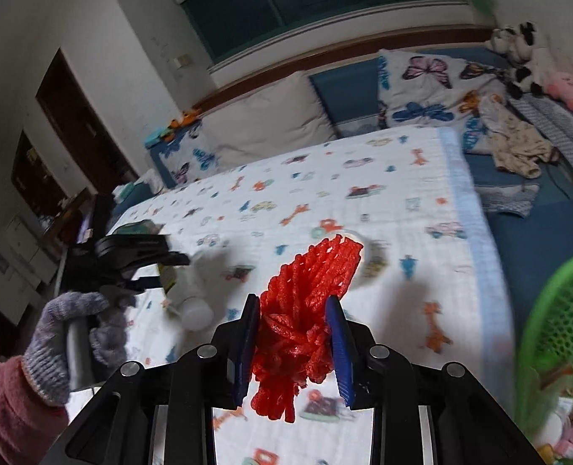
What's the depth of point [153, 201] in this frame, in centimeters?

77.6 cm.

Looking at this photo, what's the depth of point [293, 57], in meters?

1.464 m.

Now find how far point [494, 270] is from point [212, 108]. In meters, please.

1.758 m.

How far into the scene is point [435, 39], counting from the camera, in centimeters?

92.3 cm.

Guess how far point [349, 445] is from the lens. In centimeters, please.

15.1 cm.

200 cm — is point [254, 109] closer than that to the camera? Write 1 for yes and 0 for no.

1

